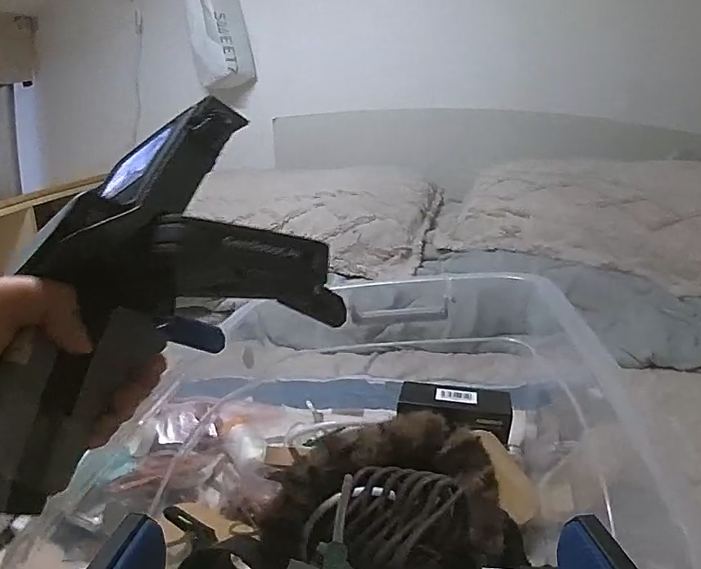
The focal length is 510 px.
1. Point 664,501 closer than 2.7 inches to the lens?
no
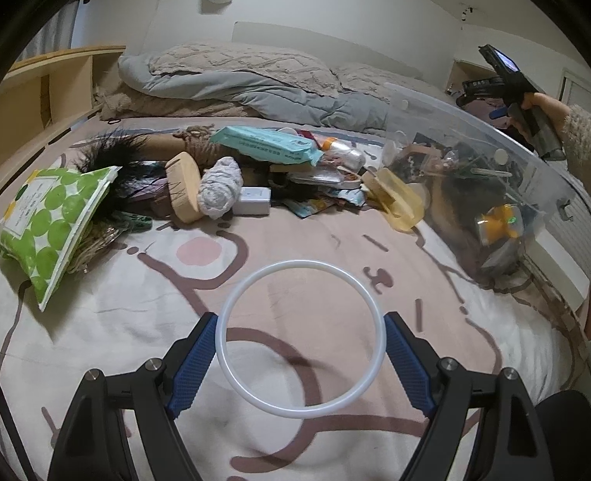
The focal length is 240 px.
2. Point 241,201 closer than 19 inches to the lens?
yes
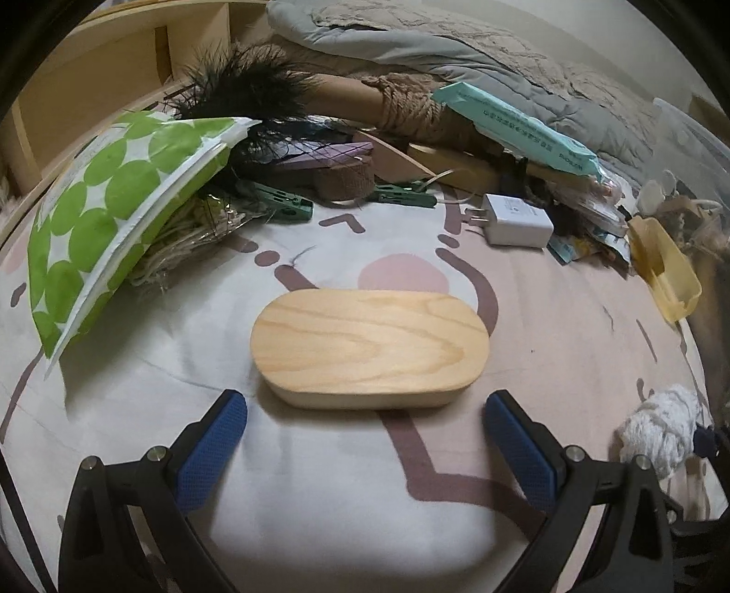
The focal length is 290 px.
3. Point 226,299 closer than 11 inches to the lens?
yes
